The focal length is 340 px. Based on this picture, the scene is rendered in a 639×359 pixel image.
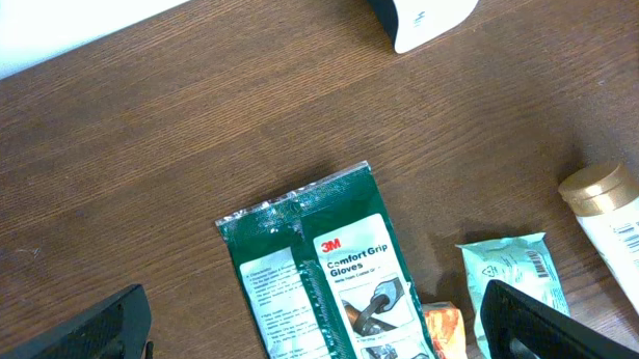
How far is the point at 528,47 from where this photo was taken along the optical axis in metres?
0.331

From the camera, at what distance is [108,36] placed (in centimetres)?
33.0

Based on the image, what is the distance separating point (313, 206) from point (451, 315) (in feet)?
0.462

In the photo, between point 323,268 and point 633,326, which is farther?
point 633,326

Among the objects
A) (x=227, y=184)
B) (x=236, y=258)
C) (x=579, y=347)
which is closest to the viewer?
(x=579, y=347)

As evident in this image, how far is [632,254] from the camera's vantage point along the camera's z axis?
27.3 centimetres

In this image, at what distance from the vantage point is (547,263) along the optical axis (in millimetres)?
282

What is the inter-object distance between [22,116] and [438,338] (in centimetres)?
42.5

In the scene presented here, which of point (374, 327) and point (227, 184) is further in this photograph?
point (227, 184)

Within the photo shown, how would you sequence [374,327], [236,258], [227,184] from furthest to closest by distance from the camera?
1. [227,184]
2. [236,258]
3. [374,327]

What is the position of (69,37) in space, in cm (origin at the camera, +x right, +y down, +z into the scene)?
(-23.8, -13.4, 31.6)

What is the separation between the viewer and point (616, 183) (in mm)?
274

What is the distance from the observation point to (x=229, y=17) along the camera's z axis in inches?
13.12

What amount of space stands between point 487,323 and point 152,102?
32.8cm

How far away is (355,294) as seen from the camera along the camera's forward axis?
0.266m

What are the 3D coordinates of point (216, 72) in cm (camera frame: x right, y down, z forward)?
(-9.9, -10.4, 32.5)

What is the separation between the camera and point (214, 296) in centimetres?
29.5

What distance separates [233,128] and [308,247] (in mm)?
133

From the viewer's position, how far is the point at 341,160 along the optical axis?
313 millimetres

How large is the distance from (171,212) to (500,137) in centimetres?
31.3

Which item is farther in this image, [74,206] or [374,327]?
[74,206]

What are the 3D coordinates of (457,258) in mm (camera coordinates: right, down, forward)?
(124, 71, 301)

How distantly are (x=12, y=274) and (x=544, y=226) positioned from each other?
18.94 inches
